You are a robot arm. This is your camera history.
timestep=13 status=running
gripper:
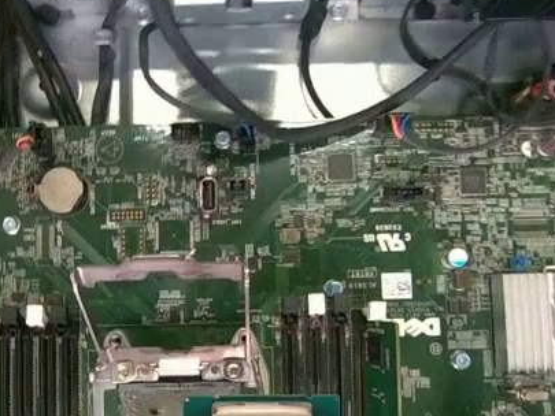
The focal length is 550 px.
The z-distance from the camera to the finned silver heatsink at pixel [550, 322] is 230 mm.
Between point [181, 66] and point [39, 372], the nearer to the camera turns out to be point [39, 372].
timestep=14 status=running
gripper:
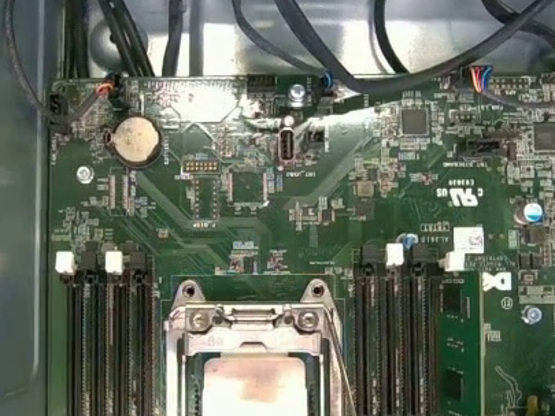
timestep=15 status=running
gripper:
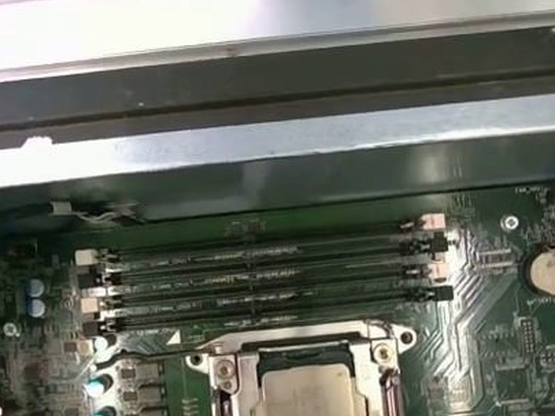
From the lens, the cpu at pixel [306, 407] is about 229 mm away.
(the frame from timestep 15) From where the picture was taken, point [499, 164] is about 206 mm away.
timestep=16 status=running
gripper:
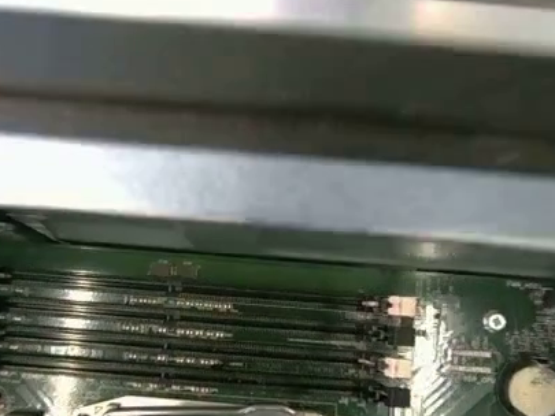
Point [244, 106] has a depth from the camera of 51 mm.
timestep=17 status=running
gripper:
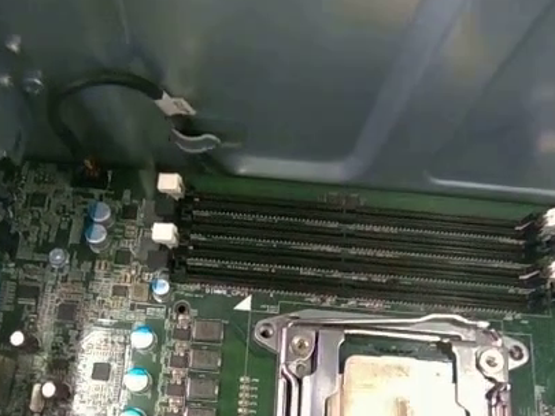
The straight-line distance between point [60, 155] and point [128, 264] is 52 mm.
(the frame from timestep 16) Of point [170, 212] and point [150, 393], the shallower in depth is point [170, 212].
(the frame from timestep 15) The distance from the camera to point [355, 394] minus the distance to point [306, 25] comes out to -53 mm.
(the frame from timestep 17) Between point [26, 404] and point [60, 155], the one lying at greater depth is point [60, 155].
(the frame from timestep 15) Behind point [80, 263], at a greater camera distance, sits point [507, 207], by 35 mm.
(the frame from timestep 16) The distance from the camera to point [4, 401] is 180 mm.
